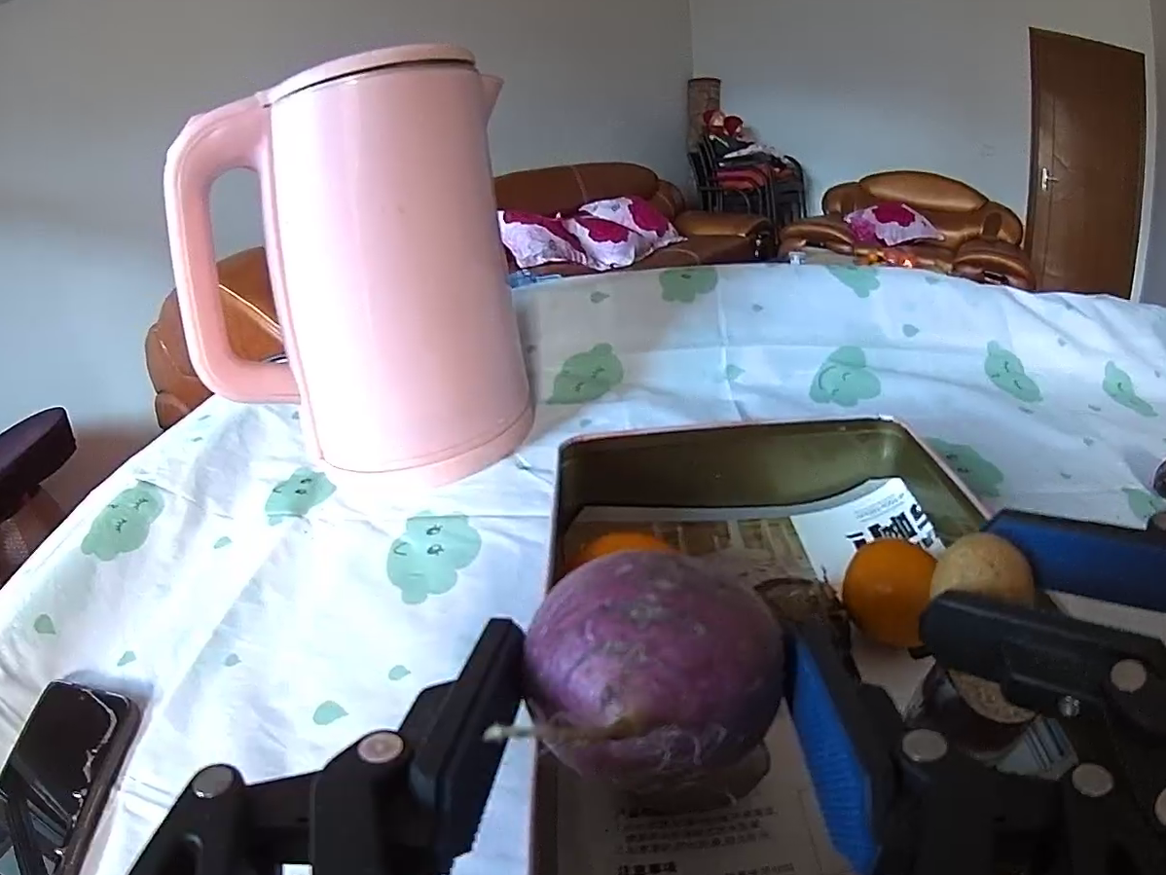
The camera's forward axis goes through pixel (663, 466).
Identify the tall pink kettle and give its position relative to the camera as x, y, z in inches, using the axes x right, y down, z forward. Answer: -5.0, -2.3, 10.9
